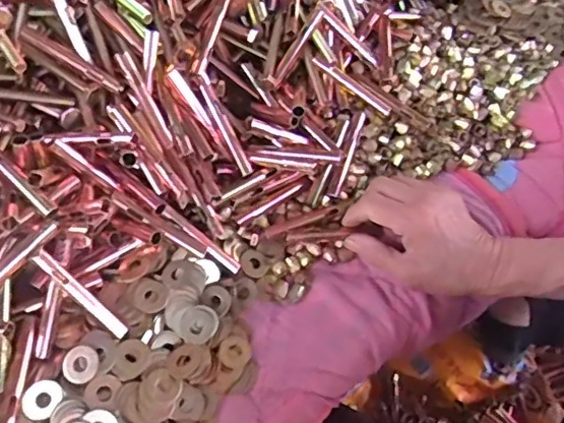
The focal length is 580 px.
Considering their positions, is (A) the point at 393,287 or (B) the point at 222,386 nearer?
(B) the point at 222,386

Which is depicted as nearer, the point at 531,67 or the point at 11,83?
the point at 11,83

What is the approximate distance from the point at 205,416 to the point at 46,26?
1.102 feet

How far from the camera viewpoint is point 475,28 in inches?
24.85

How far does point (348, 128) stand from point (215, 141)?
0.121 m

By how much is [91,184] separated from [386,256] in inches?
9.42

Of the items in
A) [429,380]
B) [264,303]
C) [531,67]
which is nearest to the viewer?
[264,303]

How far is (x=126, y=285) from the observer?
1.457 feet

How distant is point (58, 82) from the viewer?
1.587 feet

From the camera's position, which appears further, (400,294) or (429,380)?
(429,380)

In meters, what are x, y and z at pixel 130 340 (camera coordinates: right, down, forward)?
(-0.109, 0.092, 0.429)

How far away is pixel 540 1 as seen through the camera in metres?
0.649

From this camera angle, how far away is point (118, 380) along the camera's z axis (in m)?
0.414

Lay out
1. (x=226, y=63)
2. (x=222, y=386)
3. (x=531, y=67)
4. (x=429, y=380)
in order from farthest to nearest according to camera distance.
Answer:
(x=429, y=380), (x=531, y=67), (x=226, y=63), (x=222, y=386)

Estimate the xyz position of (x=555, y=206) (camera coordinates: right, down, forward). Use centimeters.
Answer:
(26.2, -0.5, 55.0)

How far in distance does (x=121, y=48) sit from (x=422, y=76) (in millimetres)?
278

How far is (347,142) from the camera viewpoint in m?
0.531

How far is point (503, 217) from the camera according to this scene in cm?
53.0

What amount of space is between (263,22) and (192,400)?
1.128 feet

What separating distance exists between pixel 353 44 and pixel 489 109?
0.490ft

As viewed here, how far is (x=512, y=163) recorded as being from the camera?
0.562 metres

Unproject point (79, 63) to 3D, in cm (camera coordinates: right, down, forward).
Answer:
(-16.0, -11.7, 45.9)

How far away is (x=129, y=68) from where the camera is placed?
454mm
